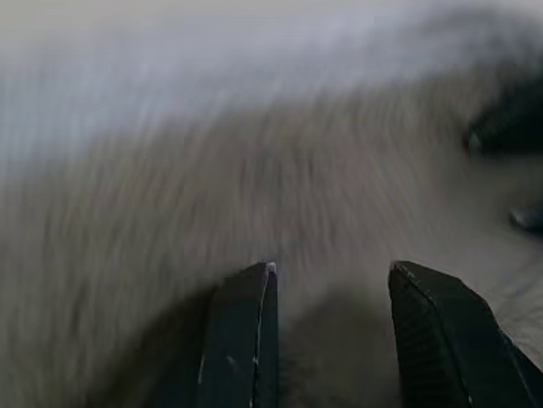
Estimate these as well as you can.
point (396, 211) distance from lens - 121 millimeters
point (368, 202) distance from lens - 119 millimeters
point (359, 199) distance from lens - 119 millimeters
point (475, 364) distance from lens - 66 millimeters
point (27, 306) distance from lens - 78 millimeters
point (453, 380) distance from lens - 65 millimeters
